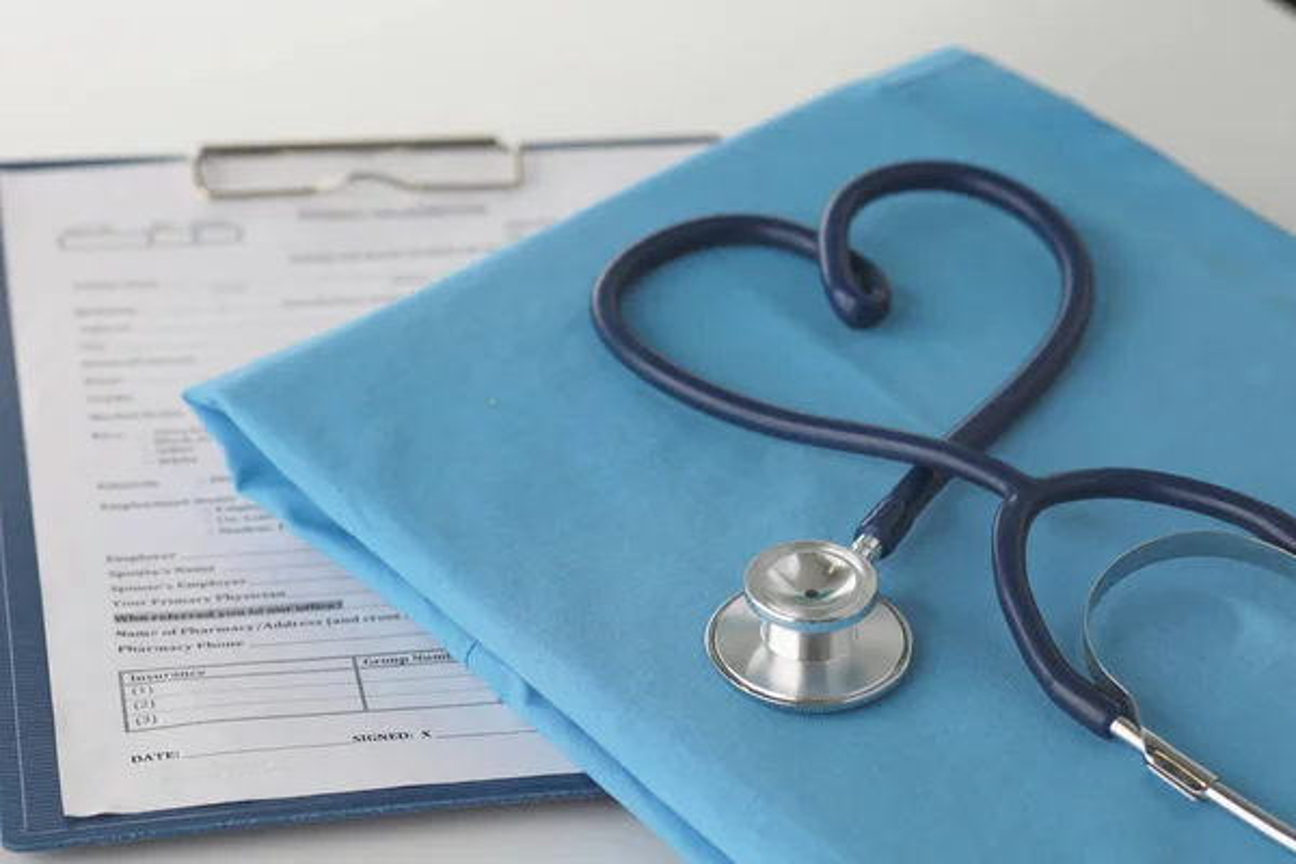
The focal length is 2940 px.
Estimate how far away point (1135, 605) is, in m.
0.671
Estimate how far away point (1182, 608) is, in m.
0.670
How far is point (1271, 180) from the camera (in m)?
0.896
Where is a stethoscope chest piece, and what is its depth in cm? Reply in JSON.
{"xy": [811, 629], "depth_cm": 63.3}
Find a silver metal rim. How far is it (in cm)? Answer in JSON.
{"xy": [772, 659], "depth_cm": 65.0}
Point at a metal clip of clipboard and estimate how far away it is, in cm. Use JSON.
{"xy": [355, 171], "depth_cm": 89.5}
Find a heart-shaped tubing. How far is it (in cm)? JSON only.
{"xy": [1027, 374], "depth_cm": 72.4}
